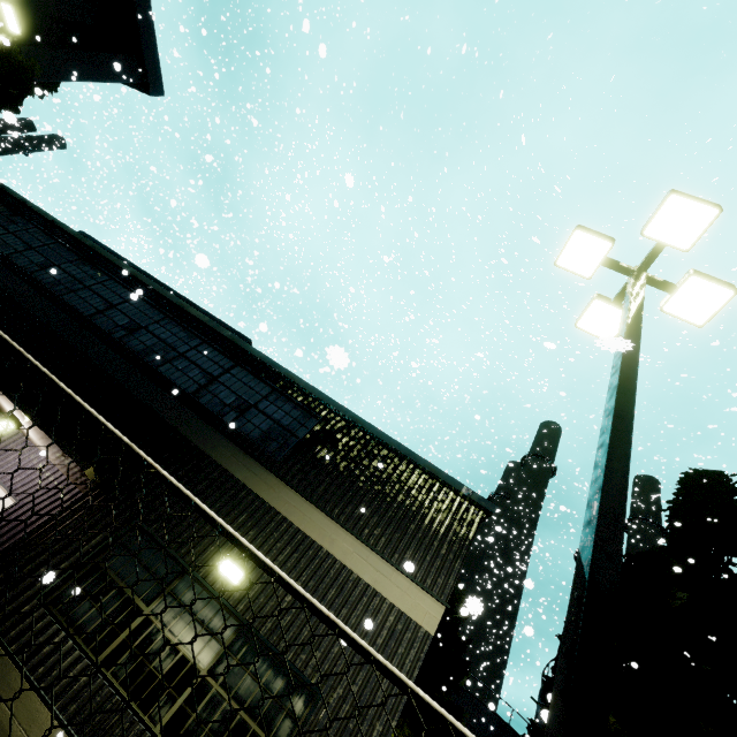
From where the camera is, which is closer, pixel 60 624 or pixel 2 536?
pixel 60 624

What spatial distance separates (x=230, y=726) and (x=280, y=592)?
1564 mm

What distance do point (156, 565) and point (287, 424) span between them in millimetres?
3441

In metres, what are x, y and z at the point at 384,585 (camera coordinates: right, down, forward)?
(0.26, 3.64, 6.18)

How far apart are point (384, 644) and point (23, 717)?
4.51 meters

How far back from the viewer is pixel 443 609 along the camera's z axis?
6094 millimetres

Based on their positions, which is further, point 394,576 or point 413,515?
point 413,515

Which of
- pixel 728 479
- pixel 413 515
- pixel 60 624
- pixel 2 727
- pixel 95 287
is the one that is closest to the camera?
pixel 2 727

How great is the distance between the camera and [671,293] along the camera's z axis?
5.84 metres

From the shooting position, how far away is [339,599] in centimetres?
591

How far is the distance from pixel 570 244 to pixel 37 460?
1205 cm

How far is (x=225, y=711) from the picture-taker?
487cm

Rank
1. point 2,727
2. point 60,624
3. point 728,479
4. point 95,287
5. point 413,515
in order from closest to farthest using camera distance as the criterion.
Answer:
point 2,727
point 60,624
point 413,515
point 95,287
point 728,479

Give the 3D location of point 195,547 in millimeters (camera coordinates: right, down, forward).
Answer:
(-2842, 2937, 6043)

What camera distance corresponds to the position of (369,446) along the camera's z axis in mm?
8117

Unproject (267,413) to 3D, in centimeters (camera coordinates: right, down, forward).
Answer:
(-229, 104, 839)

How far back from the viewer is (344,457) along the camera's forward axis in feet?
25.6

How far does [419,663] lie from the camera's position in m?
5.51

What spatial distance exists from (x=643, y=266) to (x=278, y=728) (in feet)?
27.9

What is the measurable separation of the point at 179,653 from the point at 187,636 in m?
0.21

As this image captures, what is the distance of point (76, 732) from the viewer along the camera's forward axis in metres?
4.39

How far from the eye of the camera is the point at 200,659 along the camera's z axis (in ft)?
17.0

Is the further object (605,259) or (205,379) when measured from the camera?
(205,379)
